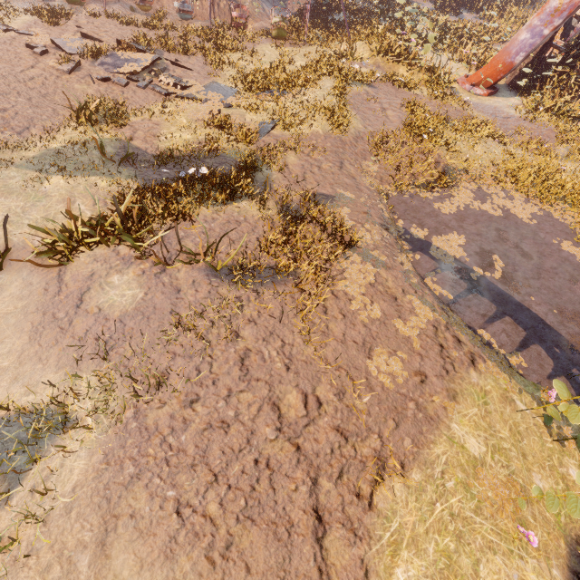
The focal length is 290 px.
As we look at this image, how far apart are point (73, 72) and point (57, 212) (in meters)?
9.18

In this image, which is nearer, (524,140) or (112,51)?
(112,51)

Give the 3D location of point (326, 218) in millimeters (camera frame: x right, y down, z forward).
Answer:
(1011, -1960, 7988)

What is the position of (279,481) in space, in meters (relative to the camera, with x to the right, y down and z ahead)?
(-0.16, 2.95, 4.47)

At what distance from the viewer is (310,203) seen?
342 inches

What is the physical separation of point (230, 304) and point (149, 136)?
23.4 ft

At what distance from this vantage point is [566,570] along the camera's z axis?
4516 mm

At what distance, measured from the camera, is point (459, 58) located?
69.1ft

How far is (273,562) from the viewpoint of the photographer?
392 centimetres

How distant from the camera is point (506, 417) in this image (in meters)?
5.83

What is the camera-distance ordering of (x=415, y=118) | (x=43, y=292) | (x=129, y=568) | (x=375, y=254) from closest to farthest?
(x=129, y=568) < (x=43, y=292) < (x=375, y=254) < (x=415, y=118)

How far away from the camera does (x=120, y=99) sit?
441 inches

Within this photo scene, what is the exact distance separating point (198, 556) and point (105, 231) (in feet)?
20.2

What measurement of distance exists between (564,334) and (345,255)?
20.4 feet

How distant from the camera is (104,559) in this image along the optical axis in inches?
148

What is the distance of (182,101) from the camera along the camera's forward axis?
434 inches

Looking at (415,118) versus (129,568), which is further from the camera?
(415,118)

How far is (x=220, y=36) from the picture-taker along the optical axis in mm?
16641

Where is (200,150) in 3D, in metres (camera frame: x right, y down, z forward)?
(-2.92, -4.55, 9.49)

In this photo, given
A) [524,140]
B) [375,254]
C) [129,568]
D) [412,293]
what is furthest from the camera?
[524,140]

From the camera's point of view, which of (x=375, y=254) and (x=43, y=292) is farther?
(x=375, y=254)

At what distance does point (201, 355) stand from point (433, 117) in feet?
47.2

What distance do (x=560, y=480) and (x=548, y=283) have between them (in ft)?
19.3
